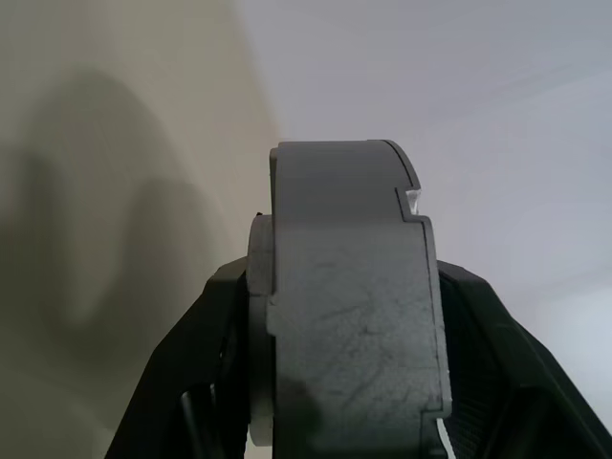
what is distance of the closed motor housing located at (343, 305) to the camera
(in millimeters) about 64 mm
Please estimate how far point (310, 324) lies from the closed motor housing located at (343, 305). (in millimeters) about 7 mm
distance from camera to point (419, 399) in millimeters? about 60 mm
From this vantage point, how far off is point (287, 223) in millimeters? about 67 mm
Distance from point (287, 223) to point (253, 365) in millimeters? about 28 mm
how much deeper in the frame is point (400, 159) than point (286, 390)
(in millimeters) about 24 mm
